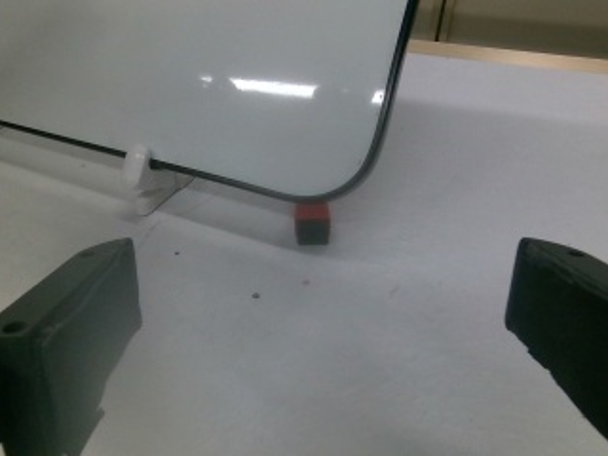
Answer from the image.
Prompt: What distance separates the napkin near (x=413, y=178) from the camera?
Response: no napkin in view

